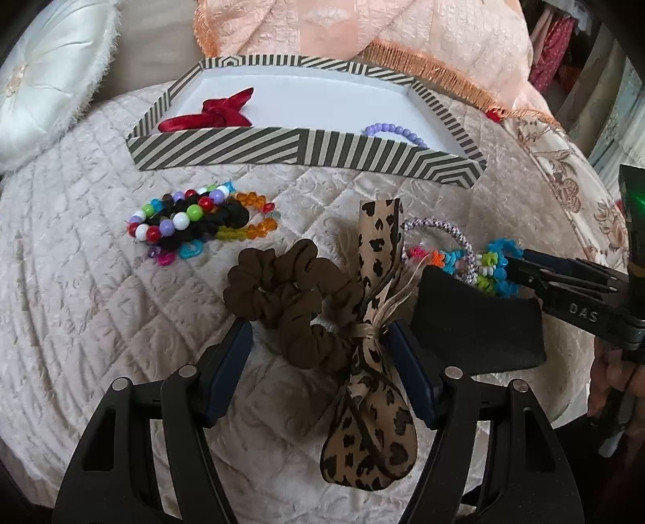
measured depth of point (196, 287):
0.130 metres
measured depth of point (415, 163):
0.191 metres
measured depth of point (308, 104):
0.245 metres
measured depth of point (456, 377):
0.069 metres
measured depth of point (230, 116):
0.184 metres
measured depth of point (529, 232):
0.209 metres
